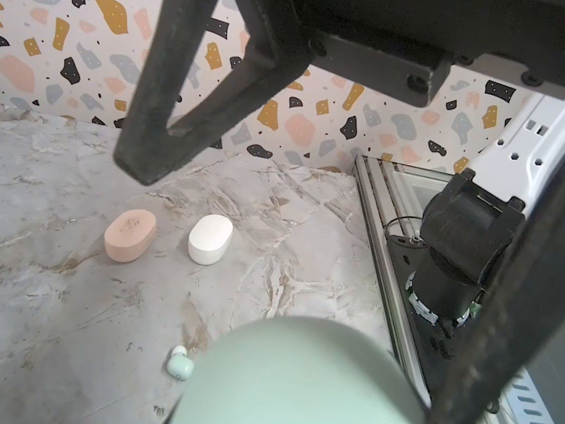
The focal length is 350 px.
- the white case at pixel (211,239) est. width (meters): 0.045
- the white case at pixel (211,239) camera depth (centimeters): 38.8
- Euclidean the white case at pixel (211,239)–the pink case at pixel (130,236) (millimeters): 81
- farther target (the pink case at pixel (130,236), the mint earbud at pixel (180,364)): pink case
